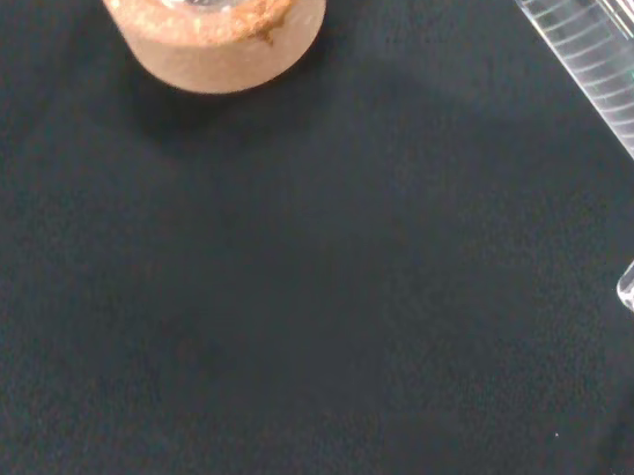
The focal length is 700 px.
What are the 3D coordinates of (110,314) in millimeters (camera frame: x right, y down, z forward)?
(-69, 26, 235)

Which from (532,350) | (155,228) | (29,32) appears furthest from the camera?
(29,32)

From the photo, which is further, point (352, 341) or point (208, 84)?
point (208, 84)

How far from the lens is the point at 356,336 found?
22.5 cm

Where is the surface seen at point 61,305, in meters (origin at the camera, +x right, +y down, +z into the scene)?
(-0.085, 0.023, 0.237)

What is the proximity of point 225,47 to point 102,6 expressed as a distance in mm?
74

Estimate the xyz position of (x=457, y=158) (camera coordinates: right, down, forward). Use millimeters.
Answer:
(49, -27, 245)

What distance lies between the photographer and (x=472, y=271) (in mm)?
230

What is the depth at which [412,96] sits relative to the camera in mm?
255

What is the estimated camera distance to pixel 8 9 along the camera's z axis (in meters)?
0.28

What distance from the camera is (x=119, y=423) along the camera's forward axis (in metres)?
0.22

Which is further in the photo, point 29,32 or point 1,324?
point 29,32

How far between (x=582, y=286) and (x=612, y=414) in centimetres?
4.0

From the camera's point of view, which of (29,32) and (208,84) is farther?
(29,32)

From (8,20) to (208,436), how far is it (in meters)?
0.18

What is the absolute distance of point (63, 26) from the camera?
0.28 meters

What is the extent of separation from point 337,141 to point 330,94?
0.02 meters

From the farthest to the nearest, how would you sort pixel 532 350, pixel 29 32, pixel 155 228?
pixel 29 32
pixel 155 228
pixel 532 350

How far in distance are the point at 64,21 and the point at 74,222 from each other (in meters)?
0.09

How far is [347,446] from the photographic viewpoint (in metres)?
0.21

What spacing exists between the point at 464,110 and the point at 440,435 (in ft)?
0.37

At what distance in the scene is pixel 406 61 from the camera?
0.855 feet

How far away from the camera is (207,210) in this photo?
0.806ft
